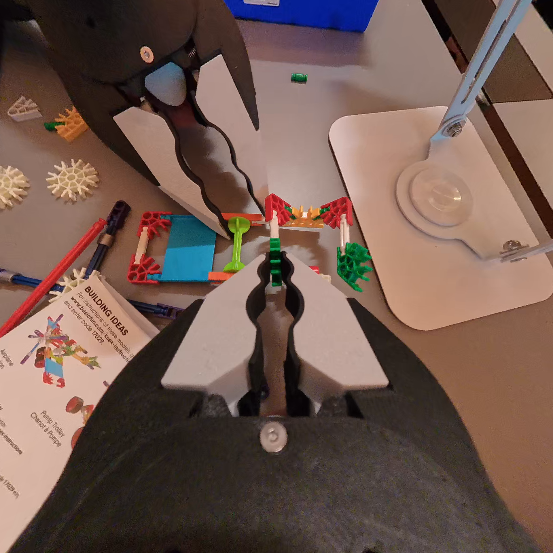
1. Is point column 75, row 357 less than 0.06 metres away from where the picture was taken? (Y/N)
N
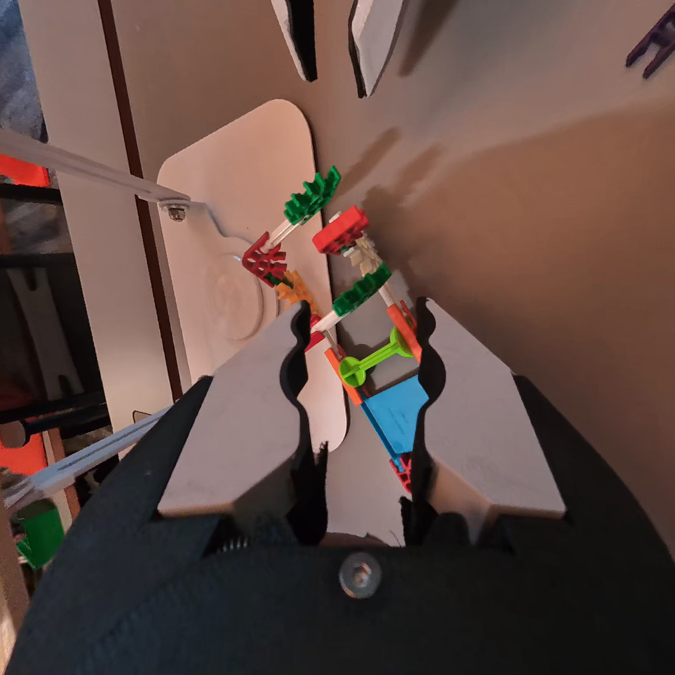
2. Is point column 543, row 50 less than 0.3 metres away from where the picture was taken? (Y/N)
Y
